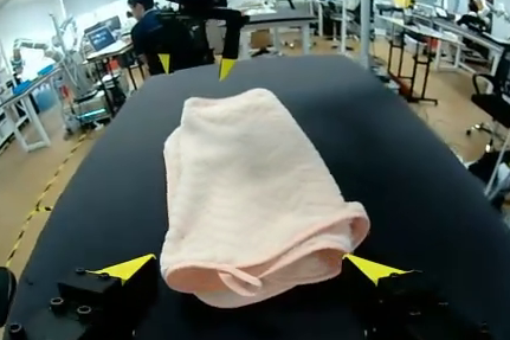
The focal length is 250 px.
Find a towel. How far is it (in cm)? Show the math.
Pixel: (252, 192)
Edge pixels: (167, 209), (337, 185)
Size in the image = √((337 - 167)² + (209 - 185)²) = 172 px
Real size ≈ 17.7 cm
Depth = focal length × real size / size in the image = 250 × 17.7 / 172 = 25.7 cm
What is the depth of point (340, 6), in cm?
277.6
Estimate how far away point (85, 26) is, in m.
3.731
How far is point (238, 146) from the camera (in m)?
0.328
